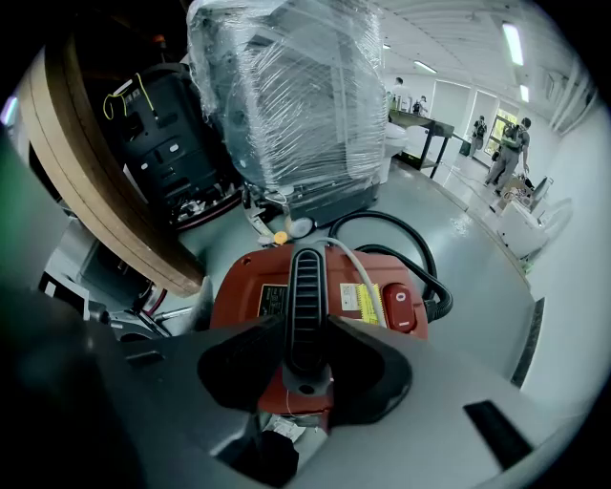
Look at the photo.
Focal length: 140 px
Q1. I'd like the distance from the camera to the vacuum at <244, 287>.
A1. 0.146 metres

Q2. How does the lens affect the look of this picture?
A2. It is a wide fisheye view that bends straight lines and leaves the corners dark.

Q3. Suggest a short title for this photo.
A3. Fisheye view of a busy workroom

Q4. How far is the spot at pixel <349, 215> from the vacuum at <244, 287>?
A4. 0.734 metres

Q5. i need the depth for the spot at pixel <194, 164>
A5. 0.655 metres

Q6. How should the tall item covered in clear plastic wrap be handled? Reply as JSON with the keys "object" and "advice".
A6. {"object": "tall item in clear plastic wrap", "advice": "Support it from the base and avoid gripping or tearing the loose plastic."}

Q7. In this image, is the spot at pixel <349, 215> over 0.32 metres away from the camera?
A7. yes

